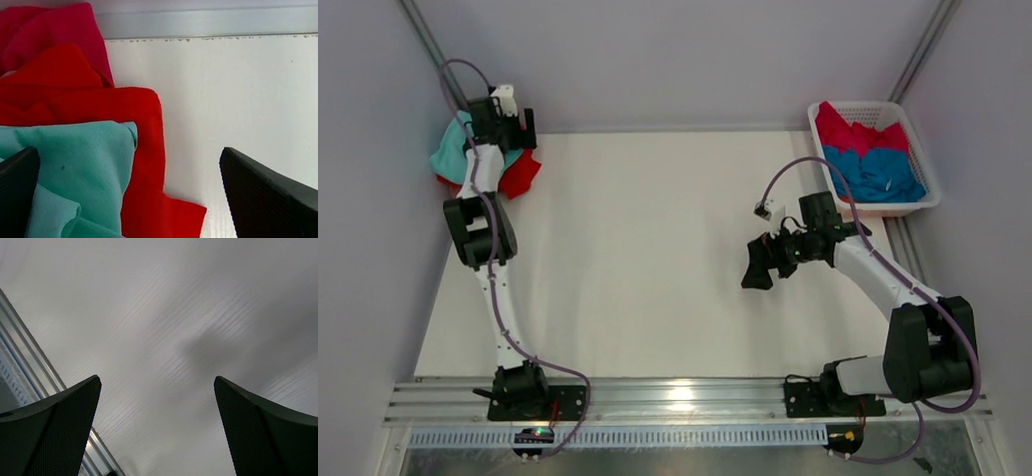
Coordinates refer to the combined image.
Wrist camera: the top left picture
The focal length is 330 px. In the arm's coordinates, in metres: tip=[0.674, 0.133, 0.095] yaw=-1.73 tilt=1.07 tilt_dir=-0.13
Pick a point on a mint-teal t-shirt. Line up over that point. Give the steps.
Mint-teal t-shirt: pixel (77, 167)
Spot straight below the gripper: (129, 158)
Gap right in the image ≈ -0.019 m
Gap up in the image ≈ -0.005 m
Image right, in the arm's axes = (cos(yaw), sin(yaw)) = (cos(-1.73), sin(-1.73)) = (-0.159, -0.987)
Image up, in the arm's axes = (-sin(yaw), cos(yaw)) = (0.987, -0.159)
Move = gap right × image right + gap up × image up = -0.019 × (-0.159, -0.987) + (-0.005) × (0.987, -0.159) = (-0.002, 0.020) m
Target = tip + move = (0.674, 0.133) + (-0.002, 0.020) = (0.672, 0.153) m
Distance to move = √((-0.002)² + 0.020²) = 0.02010 m
Lined up before the move (within 0.02 m)? 0.02010 ≥ 0.02, so no
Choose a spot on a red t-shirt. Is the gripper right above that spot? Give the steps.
Red t-shirt: pixel (64, 86)
Spot straight below the gripper: (129, 158)
Gap right in the image ≈ -0.032 m
Gap up in the image ≈ 0.034 m
Image right, in the arm's axes = (cos(yaw), sin(yaw)) = (cos(-1.73), sin(-1.73)) = (-0.159, -0.987)
Image up, in the arm's axes = (-sin(yaw), cos(yaw)) = (0.987, -0.159)
Move = gap right × image right + gap up × image up = -0.032 × (-0.159, -0.987) + 0.034 × (0.987, -0.159) = (0.039, 0.026) m
Target = tip + move = (0.674, 0.133) + (0.039, 0.026) = (0.713, 0.159) m
Distance to move = √(0.039² + 0.026²) = 0.047 m
Lined up (within 0.02 m)? 0.047 ≥ 0.02, so no
